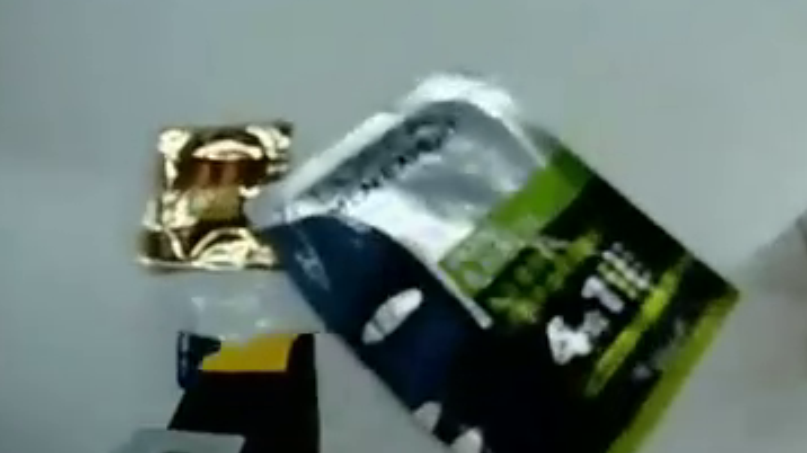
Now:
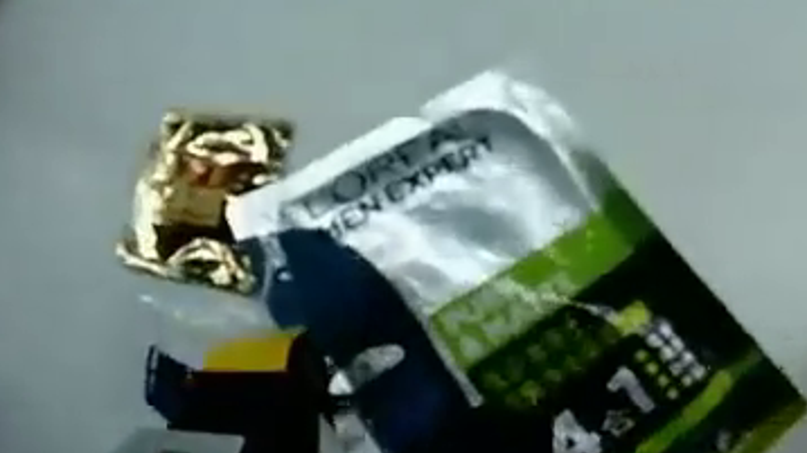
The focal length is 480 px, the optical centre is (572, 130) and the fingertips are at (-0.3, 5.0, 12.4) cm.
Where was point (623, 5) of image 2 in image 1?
[545, 6]
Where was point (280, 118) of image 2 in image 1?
[277, 119]
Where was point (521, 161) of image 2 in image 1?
[482, 136]
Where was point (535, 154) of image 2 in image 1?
[491, 130]
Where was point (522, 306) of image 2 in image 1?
[505, 242]
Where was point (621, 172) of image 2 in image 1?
[562, 135]
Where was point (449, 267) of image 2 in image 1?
[444, 221]
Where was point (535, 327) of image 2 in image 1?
[518, 257]
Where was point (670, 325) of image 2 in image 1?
[620, 243]
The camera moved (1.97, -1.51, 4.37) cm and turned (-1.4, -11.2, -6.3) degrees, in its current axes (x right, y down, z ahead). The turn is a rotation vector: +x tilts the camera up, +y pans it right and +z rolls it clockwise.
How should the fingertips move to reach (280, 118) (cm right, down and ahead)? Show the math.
Match in image 1: (277, 119)
Lens distortion: large, but it mostly cancels out here
With the camera's turn undone = (277, 119) rotated by (1.4, 11.2, 6.3) degrees = (396, 84)
Disparity in x = 396 - 280 = 116 px
Pixels from centre = 396 - 572 = -176 px
Depth = (focal length * move right - pixels from centre * move ahead) / disparity = (480 * 1.97 - (-176) * 4.37) / 116 = (945.6 - (-769.12)) / 116 = 1714.72 / 116 = 14.8 cm
Right of the camera ~ -10.4 cm
Down from the camera ~ -0.4 cm
Offset = (right, down, depth) - fingertips = (-10.4, -0.4, 14.8) - (-0.3, 5.0, 12.4) = (-10.1, -5.4, 2.4) cm
Is that point where the fingertips would close? no
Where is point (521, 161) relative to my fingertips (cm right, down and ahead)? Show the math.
Match in image 1: (482, 136)
Lens distortion: small
With the camera's turn undone = (482, 136) rotated by (1.4, 11.2, 6.3) degrees = (577, 120)
Disparity in x = 577 - 521 = 56 px
Pixels from centre = 577 - 572 = 5 px
Depth = (focal length * move right - pixels from centre * move ahead) / disparity = (480 * 1.97 - 5 * 4.37) / 56 = (945.6 - 21.85) / 56 = 923.75 / 56 = 16.5 cm
Right of the camera = (x - centre x) * depth / focal length = (521 - 572) * 16.5 / 480 = -1.8 cm
Down from the camera = (y - centre y) * depth / focal length = (161 - 130) * 16.5 / 480 = 1.1 cm
Offset = (right, down, depth) - fingertips = (-1.8, 1.1, 16.5) - (-0.3, 5.0, 12.4) = (-1.5, -3.9, 4.1) cm
Is that point where the fingertips would close? no
